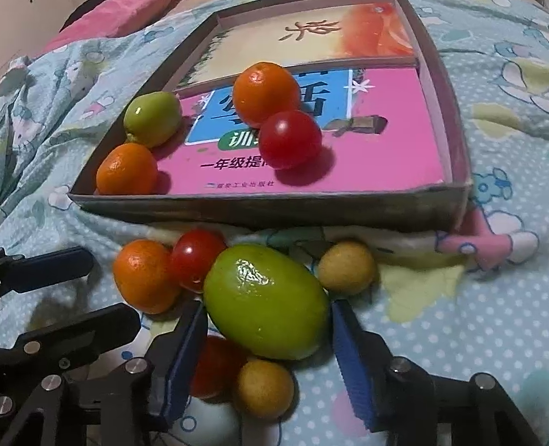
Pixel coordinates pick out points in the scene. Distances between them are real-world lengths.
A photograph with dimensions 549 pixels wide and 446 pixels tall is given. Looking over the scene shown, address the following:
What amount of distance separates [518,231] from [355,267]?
0.246 ft

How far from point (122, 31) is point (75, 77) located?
0.18 metres

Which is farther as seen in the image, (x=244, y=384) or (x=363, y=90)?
(x=363, y=90)

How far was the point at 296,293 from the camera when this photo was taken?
0.10 meters

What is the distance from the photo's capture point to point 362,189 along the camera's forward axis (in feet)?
0.43

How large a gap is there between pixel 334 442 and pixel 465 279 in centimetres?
8.3

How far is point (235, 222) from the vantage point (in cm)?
13.3

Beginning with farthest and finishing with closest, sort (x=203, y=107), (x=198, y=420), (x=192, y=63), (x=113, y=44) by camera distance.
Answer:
(x=113, y=44) > (x=192, y=63) > (x=203, y=107) > (x=198, y=420)

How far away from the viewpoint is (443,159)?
0.398ft

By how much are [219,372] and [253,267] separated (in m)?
0.05

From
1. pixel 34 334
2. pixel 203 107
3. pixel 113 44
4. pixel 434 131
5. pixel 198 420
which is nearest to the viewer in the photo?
pixel 34 334

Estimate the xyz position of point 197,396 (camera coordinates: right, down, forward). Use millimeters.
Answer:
(-32, 73, 108)

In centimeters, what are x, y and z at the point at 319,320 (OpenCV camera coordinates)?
(1.6, 3.5, 10.4)

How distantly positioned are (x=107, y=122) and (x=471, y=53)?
0.32m

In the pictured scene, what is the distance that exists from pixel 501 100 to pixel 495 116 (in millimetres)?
16

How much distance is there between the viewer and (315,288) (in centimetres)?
10.9

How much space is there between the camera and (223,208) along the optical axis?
124mm

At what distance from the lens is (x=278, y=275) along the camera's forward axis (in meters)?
0.11

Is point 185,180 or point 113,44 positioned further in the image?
point 113,44

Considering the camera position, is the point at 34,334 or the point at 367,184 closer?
the point at 34,334

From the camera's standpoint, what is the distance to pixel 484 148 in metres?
0.13

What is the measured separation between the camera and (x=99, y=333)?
9.9 cm

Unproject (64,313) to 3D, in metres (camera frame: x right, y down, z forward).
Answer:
(-0.137, 0.058, 0.153)
